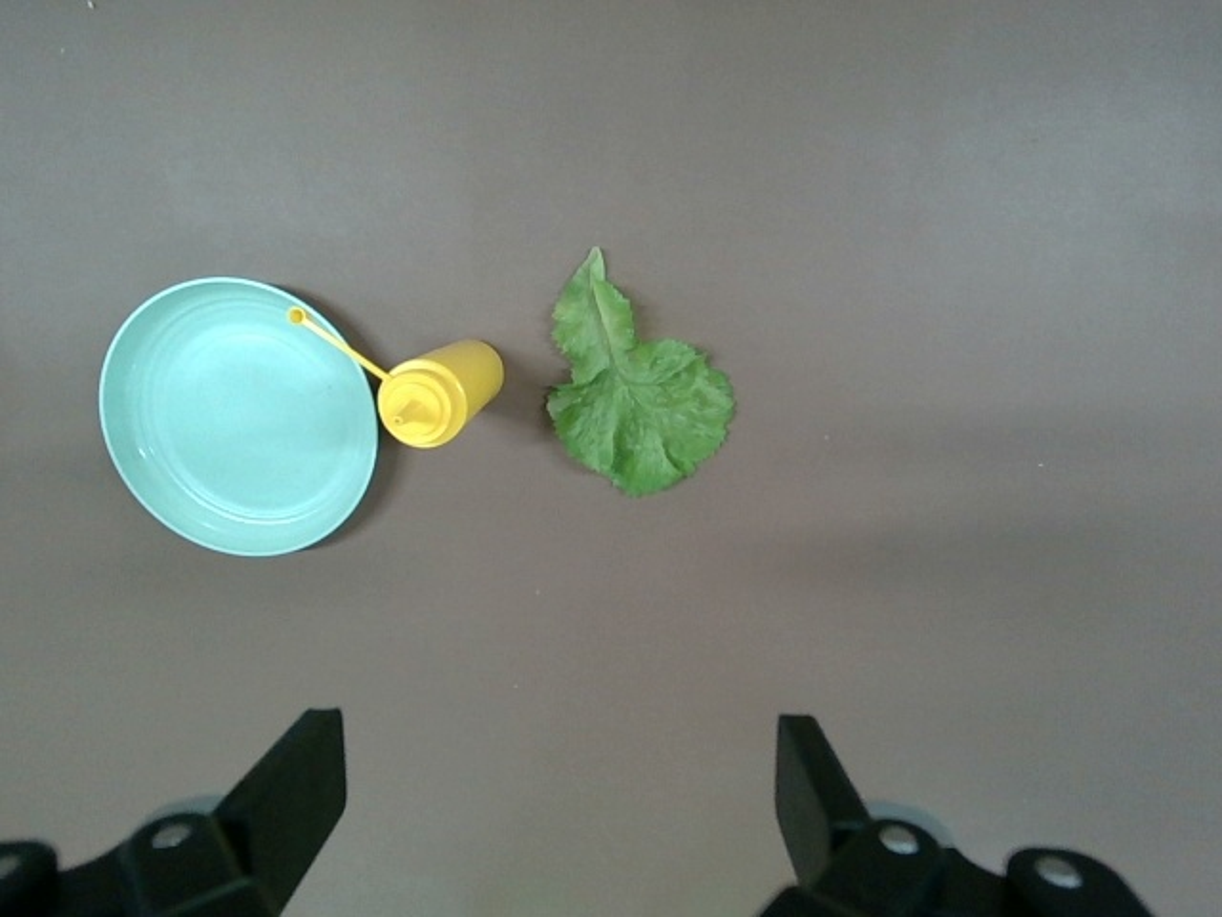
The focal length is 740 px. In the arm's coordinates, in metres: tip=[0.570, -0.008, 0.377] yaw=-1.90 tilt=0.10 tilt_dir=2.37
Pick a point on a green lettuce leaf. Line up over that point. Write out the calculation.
Green lettuce leaf: at (642, 411)
Spot straight below the gripper: (616, 440)
Offset right in the picture ≈ 0.018 m
Offset up in the picture ≈ 0.020 m
Picture right, in the arm's axes = (cos(yaw), sin(yaw)) = (cos(-1.90), sin(-1.90)) = (-0.323, -0.946)
Picture up, in the arm's axes = (-sin(yaw), cos(yaw)) = (0.946, -0.323)
Move = offset right × picture right + offset up × picture up = 0.018 × (-0.323, -0.946) + 0.020 × (0.946, -0.323) = (0.013, -0.023) m
New position = tip + move = (0.570, -0.008) + (0.013, -0.023) = (0.583, -0.031) m
Length of the move = √(0.013² + (-0.023)²) = 0.026 m
Lined up before moving (within 0.02 m)? 0.026 ≥ 0.02, so no
